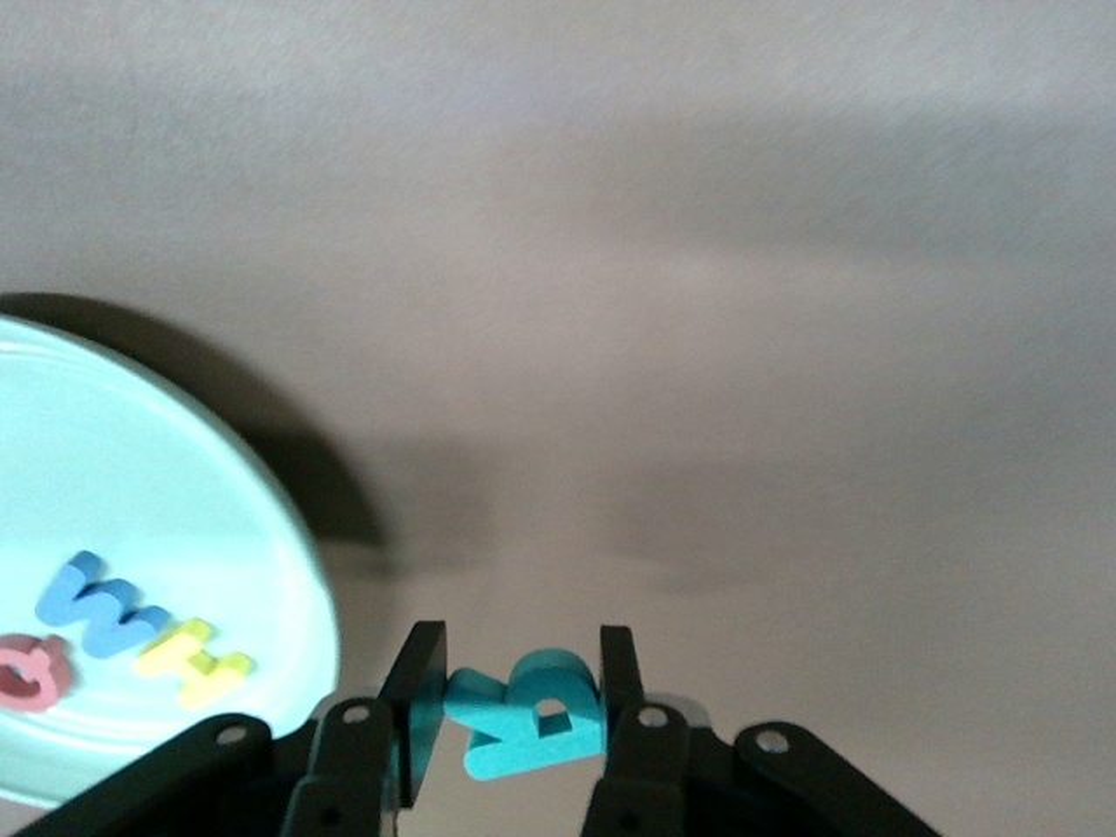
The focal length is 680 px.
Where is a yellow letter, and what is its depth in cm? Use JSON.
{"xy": [192, 656], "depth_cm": 24.4}
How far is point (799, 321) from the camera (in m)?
0.197
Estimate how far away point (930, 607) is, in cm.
23.9
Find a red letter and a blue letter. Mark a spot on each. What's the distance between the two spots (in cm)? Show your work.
Red letter: at (34, 673), depth ≈ 25.2 cm
Blue letter: at (103, 602), depth ≈ 23.3 cm
Offset in the image plane ≈ 5.0 cm
Depth offset = 25.2 - 23.3 = 1.9 cm
Total distance = √(offset in the image plane² + depth offset²) = √(5.0² + 1.9²) = 5.3 cm
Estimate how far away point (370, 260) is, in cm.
19.2
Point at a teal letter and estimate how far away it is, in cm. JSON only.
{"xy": [522, 712], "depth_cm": 14.9}
